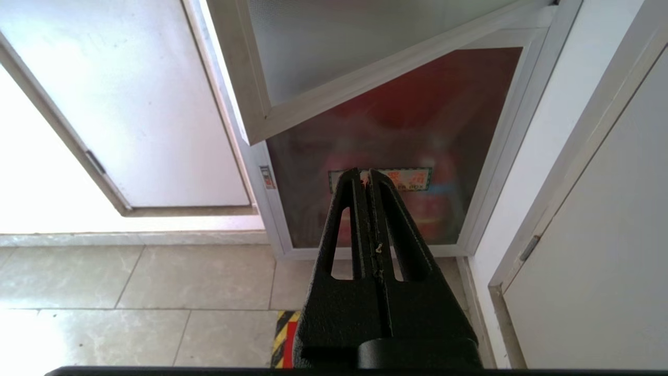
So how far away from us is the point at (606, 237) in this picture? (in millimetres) It's 576 millimetres away.
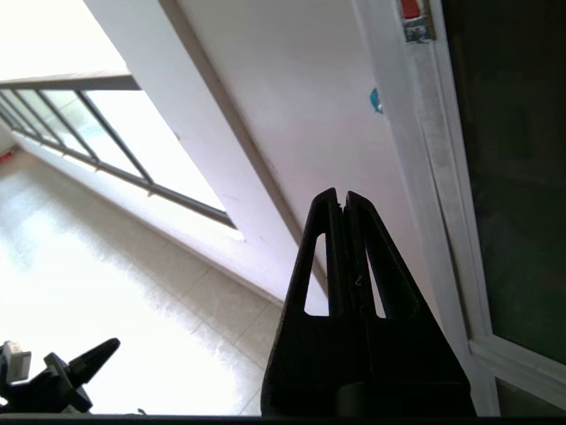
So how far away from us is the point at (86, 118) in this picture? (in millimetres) It's 2328 millimetres away.
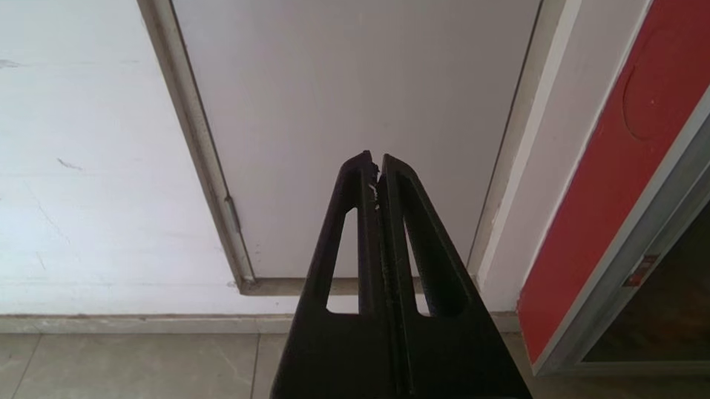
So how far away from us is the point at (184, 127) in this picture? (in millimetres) It's 787 millimetres away.
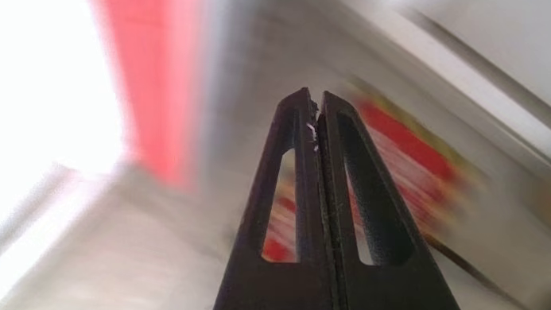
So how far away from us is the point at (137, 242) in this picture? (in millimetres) It's 1214 millimetres away.
